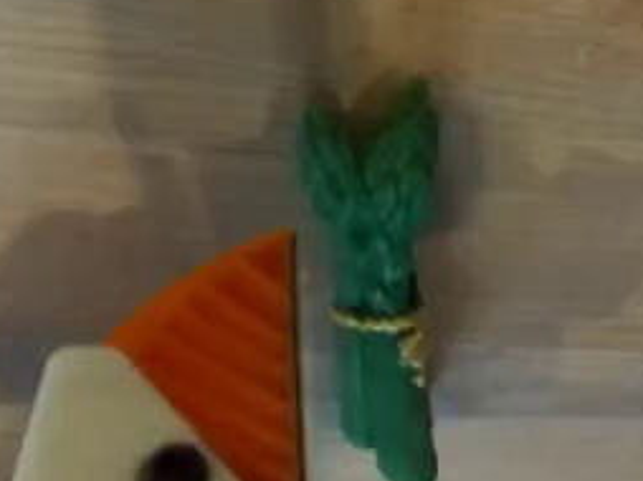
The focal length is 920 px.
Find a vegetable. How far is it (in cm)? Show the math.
Pixel: (370, 289)
Endpoints: (368, 87), (368, 449)
Apparent size = 449 - 87 = 362 px
True size: about 9.1 cm
Depth = focal length * true size / apparent size = 920 * 9.1 / 362 = 23.1 cm
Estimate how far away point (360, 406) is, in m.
0.233
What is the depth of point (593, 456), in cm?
28.9
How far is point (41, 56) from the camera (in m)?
0.201
